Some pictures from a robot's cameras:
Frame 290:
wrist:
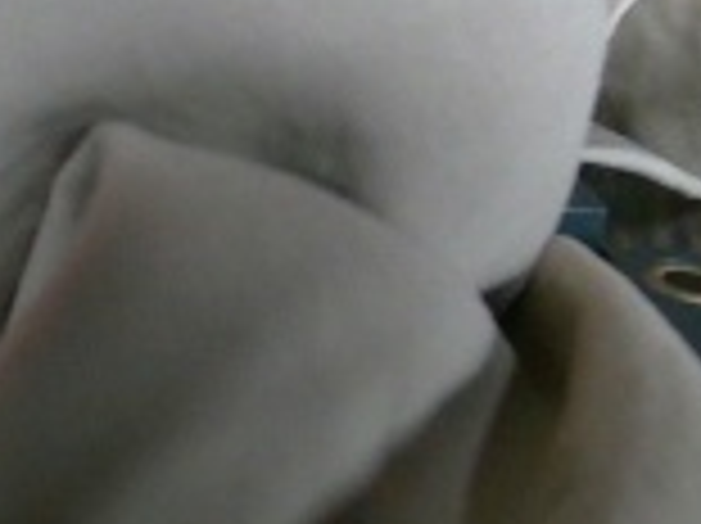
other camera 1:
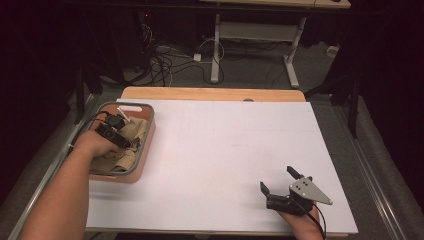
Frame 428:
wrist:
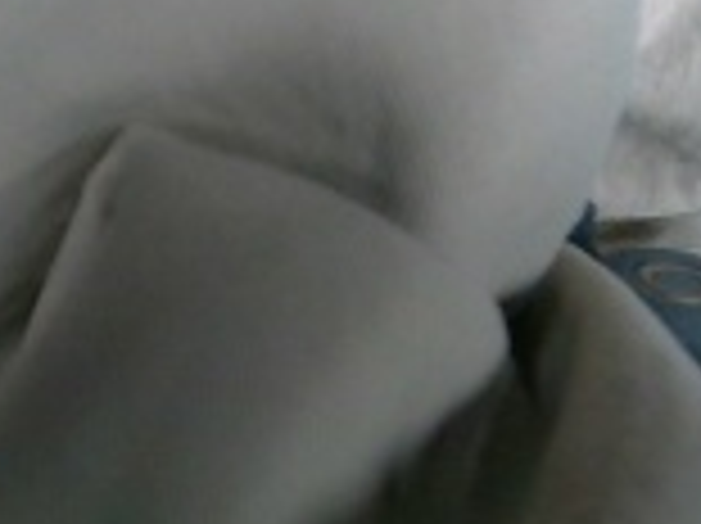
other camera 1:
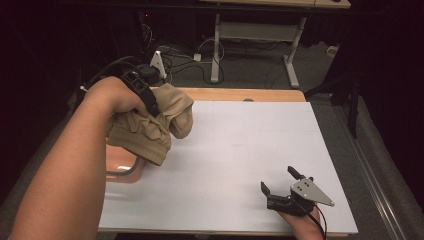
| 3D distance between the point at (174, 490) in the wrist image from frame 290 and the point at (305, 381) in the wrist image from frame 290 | 11 mm |
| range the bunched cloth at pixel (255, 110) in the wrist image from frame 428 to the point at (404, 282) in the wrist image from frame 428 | 17 mm |
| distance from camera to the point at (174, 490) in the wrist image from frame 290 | 61 mm |
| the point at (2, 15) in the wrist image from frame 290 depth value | 65 mm |
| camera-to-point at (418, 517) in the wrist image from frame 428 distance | 68 mm |
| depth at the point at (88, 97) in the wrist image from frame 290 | 68 mm |
